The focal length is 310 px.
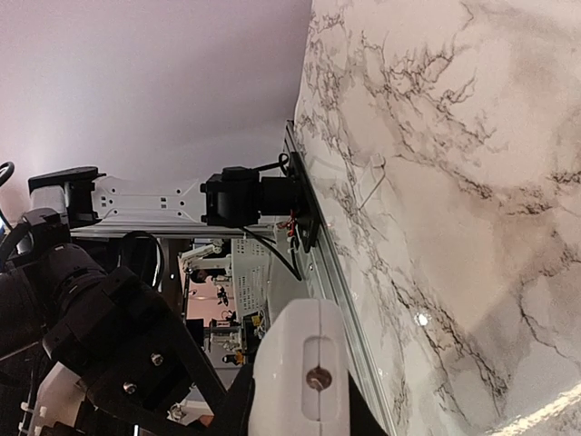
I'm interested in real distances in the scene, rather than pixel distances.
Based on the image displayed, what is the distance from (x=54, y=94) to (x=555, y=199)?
76.9cm

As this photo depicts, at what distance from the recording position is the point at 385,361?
0.728 feet

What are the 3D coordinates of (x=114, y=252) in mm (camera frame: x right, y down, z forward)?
(-539, 119, 899)

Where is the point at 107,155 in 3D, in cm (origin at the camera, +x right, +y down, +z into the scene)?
(-40.1, -13.6, 62.8)

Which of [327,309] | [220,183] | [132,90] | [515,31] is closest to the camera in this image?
[327,309]

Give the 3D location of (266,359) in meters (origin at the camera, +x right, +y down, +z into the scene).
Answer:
(-0.004, 0.033, 0.066)

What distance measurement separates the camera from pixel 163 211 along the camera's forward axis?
44.1 centimetres

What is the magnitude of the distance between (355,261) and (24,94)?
73.6 centimetres

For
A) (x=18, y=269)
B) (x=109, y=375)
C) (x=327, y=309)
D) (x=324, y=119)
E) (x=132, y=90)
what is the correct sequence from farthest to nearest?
(x=132, y=90), (x=324, y=119), (x=18, y=269), (x=109, y=375), (x=327, y=309)

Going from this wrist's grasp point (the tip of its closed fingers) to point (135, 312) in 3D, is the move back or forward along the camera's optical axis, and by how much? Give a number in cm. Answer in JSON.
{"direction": "forward", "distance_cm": 4.3}

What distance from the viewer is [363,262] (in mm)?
272

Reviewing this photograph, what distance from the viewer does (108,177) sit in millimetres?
433

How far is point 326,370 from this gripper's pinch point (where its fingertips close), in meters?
0.041

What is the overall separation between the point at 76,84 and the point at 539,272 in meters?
0.732

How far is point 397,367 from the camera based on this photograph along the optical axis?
0.203 m

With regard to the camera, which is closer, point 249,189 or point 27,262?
point 27,262

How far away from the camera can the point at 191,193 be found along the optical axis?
1.434 ft

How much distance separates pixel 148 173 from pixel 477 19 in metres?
0.695

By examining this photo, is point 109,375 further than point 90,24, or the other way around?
point 90,24

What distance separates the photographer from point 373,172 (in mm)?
252

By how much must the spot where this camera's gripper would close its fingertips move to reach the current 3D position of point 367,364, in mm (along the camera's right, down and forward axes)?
(73, 83, 159)

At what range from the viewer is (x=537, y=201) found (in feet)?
0.321

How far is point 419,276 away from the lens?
0.611 feet

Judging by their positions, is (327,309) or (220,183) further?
(220,183)

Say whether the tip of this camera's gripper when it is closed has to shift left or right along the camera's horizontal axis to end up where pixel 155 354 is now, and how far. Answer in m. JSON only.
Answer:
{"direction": "left", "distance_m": 0.066}

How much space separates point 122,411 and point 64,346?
0.041 m

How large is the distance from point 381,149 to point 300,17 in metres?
0.405
